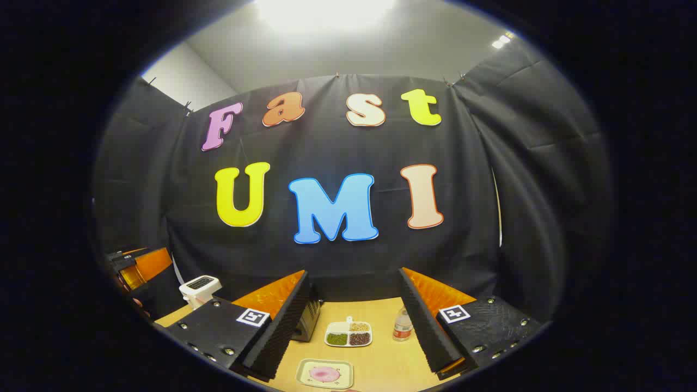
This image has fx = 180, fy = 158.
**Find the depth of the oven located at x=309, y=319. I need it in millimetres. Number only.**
414

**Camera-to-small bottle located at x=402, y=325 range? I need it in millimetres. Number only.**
344

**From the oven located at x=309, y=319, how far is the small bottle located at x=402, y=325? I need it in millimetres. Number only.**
281

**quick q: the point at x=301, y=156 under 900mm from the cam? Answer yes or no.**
Yes.

